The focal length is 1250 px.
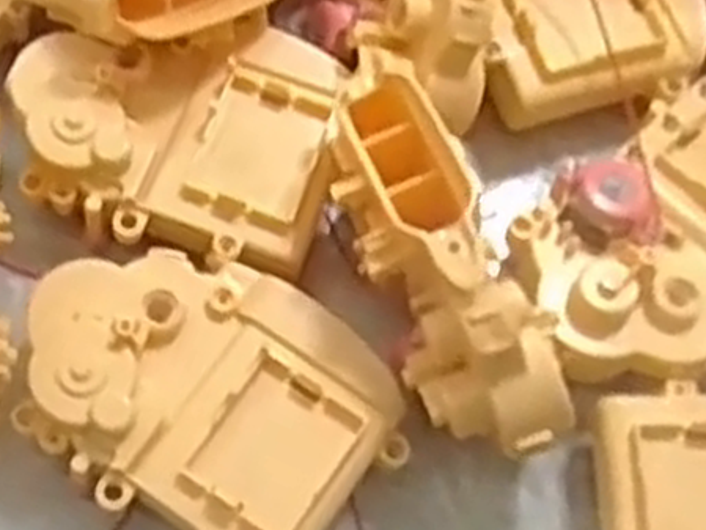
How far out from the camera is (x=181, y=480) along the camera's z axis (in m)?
0.319

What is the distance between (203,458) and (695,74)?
190 millimetres

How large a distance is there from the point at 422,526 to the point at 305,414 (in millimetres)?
51

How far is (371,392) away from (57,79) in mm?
127

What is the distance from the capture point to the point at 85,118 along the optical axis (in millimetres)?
346

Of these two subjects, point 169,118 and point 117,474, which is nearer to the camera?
point 117,474

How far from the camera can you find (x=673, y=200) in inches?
14.44

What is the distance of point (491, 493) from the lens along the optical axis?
358 mm

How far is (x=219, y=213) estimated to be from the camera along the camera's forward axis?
350 millimetres

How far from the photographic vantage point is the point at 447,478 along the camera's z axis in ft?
1.178

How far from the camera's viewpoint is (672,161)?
37.6cm

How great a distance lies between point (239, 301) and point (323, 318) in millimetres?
23

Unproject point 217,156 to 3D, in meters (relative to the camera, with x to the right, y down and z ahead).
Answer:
(-0.039, -0.031, 0.358)

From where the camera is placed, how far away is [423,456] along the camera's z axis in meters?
0.361

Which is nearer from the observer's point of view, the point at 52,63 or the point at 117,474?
the point at 117,474

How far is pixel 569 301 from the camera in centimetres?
35.2

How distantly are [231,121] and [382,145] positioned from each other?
54 mm

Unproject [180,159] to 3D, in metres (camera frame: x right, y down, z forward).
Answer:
(-0.050, -0.030, 0.356)

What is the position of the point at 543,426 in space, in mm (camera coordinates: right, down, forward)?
(46, 40, 317)

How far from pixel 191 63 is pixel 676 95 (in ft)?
0.479
